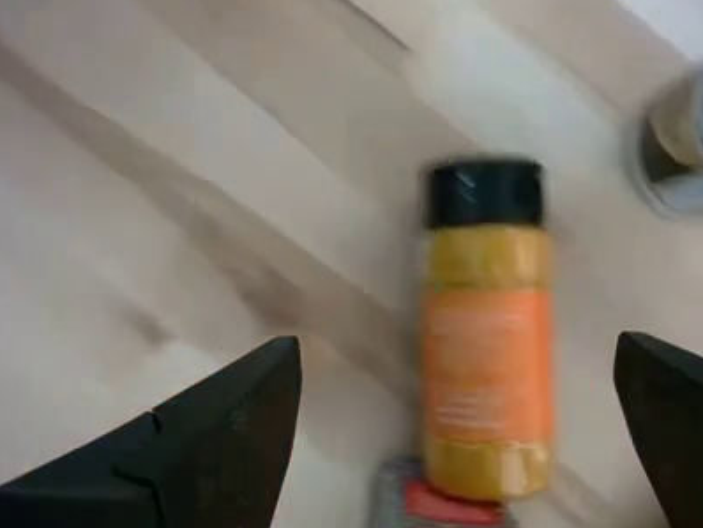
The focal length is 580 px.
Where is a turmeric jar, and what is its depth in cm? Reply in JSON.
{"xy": [484, 327], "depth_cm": 18.6}
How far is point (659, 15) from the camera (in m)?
0.240
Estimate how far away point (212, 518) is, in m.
0.070
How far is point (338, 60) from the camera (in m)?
0.229
